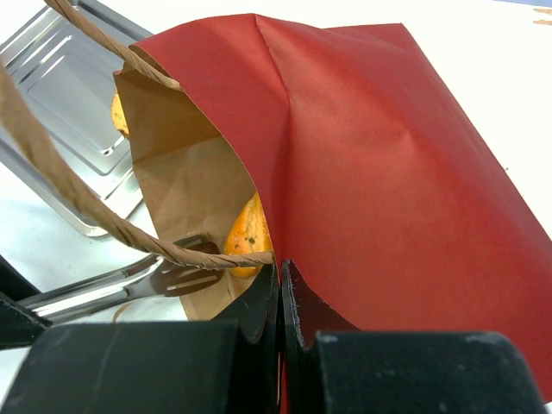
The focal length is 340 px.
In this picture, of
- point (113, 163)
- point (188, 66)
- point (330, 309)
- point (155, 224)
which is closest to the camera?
point (330, 309)

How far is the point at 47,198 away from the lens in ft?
1.36

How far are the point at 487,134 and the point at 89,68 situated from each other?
0.53 metres

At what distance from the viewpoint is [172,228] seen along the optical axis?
0.34 meters

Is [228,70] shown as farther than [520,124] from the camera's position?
No

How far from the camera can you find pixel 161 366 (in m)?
0.03

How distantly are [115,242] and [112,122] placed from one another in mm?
165

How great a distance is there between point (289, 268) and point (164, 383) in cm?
9.9

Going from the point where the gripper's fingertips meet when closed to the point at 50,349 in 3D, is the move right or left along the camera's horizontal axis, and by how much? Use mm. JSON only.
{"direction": "left", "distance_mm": 21}

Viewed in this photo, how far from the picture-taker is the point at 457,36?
42.9 centimetres

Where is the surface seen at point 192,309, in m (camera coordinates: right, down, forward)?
(-0.093, 0.100, 0.349)

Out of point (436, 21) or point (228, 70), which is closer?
point (228, 70)

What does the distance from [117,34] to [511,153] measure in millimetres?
543

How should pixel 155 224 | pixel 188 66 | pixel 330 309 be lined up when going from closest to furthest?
1. pixel 330 309
2. pixel 188 66
3. pixel 155 224

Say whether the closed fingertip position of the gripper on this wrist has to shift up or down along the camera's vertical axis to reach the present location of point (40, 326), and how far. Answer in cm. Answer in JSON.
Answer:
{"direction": "down", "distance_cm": 6.9}

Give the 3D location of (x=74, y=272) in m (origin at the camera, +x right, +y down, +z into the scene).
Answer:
(-0.239, 0.069, 0.385)

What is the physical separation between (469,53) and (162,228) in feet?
1.39

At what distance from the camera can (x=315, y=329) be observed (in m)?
0.08

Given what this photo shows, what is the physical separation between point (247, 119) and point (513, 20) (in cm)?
46.1

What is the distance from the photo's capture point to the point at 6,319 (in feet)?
0.79

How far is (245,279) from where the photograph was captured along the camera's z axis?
1.156 feet

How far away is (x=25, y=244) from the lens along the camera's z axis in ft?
1.32

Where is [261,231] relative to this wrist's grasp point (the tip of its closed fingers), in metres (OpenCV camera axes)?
(-0.020, 0.001, 0.188)

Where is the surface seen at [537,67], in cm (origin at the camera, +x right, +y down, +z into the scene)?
(30.7, -17.4, 40.3)

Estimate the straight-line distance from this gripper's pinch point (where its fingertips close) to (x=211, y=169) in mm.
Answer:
204

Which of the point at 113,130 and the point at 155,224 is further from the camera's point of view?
the point at 113,130

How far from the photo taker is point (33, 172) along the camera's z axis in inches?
16.98
